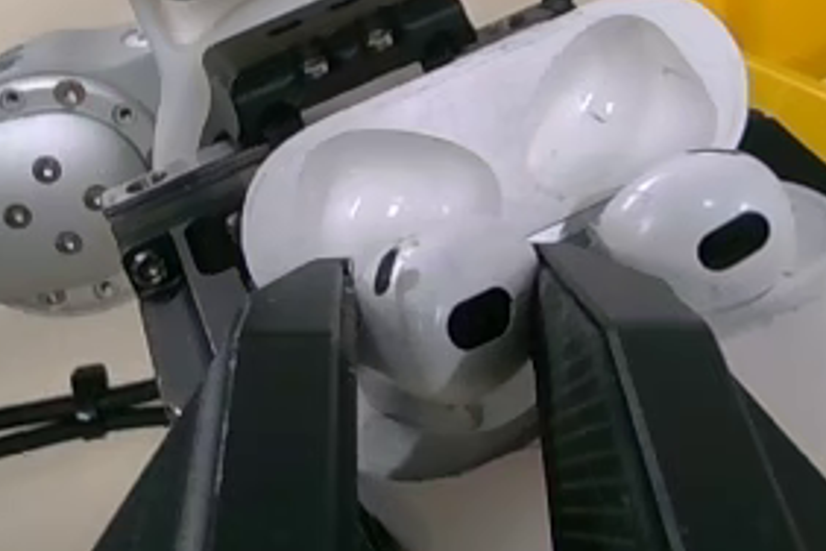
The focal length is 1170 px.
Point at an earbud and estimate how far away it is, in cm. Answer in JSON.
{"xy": [707, 221], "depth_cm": 11.3}
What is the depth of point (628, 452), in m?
0.068
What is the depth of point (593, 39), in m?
0.125
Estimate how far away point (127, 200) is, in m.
0.162
